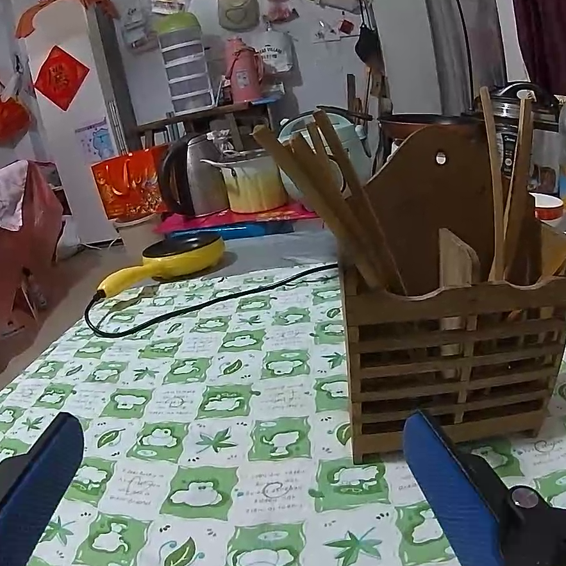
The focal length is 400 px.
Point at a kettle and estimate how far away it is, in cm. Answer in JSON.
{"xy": [191, 184], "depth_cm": 101.1}
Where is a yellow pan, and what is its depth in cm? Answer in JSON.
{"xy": [173, 257], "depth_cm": 64.9}
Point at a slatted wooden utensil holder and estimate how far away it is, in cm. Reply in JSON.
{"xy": [447, 352], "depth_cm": 20.1}
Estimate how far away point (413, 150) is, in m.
0.212
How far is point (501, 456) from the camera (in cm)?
20.4
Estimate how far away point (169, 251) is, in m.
0.684
